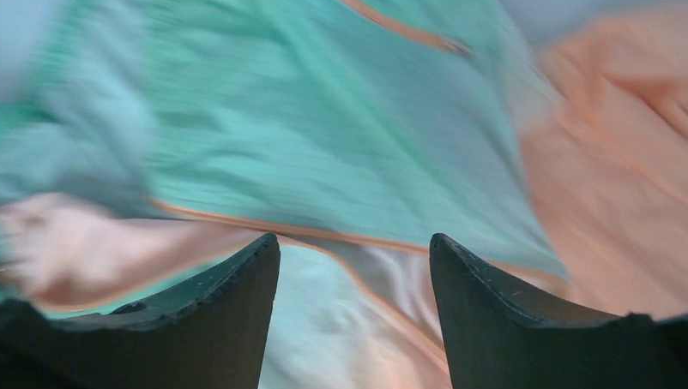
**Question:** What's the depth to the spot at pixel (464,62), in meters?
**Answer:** 0.302 meters

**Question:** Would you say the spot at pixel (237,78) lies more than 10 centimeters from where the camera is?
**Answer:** Yes

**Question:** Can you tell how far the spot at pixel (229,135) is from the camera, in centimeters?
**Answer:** 28.9 centimeters

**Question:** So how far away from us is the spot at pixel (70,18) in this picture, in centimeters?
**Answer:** 28.7 centimeters

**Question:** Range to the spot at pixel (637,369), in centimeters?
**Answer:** 4.2 centimeters

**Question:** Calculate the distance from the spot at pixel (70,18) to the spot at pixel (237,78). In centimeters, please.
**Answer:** 13.5 centimeters

